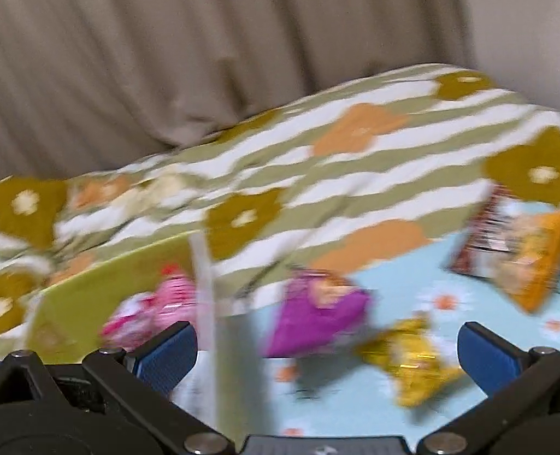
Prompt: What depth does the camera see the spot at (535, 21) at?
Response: Maybe 0.895 metres.

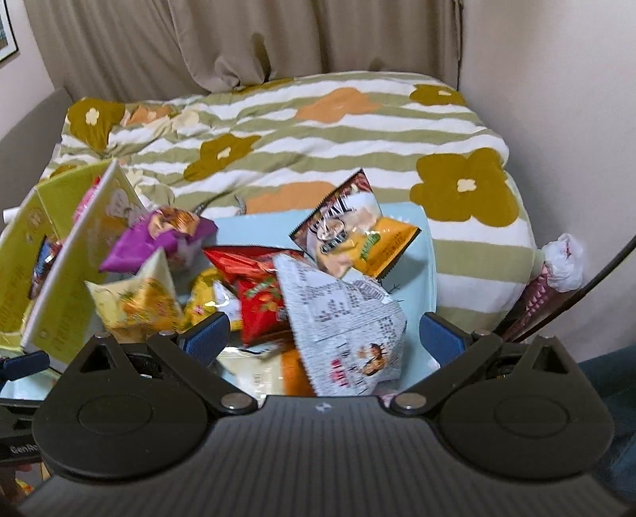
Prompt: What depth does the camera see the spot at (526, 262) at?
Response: Maybe 0.521 metres.

